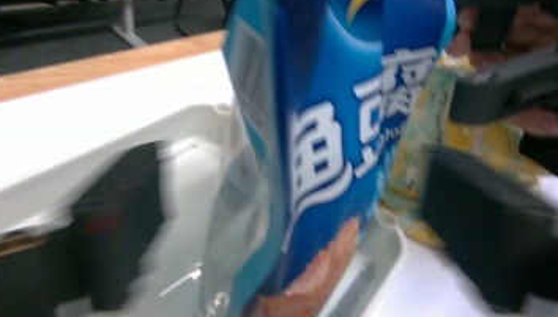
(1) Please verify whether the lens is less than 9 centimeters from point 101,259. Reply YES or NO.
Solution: YES
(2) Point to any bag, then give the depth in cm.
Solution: 322,201, 11.8 centimeters
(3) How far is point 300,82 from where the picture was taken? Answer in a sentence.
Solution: Its depth is about 8.6 centimeters.
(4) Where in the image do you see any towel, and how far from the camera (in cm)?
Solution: I don't see the towel anywhere in the frame.
